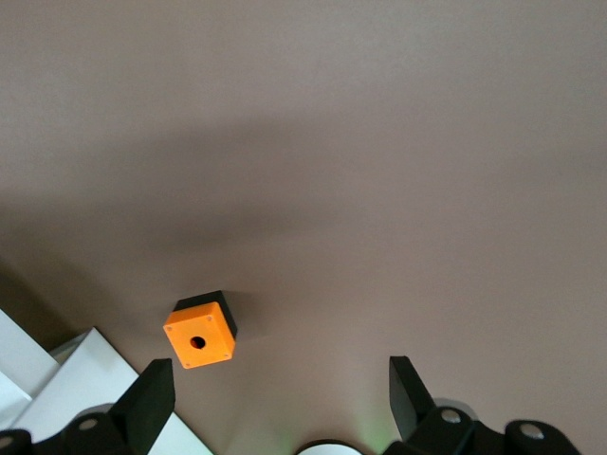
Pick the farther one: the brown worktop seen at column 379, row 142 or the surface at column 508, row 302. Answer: My answer is the surface at column 508, row 302.
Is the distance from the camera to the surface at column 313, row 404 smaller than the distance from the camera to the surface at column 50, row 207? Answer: Nope.
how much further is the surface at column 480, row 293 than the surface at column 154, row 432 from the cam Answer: Just about 16.3 inches.
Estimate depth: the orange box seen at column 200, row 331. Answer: 19.6 inches.
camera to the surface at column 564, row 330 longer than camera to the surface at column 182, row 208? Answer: Yep.
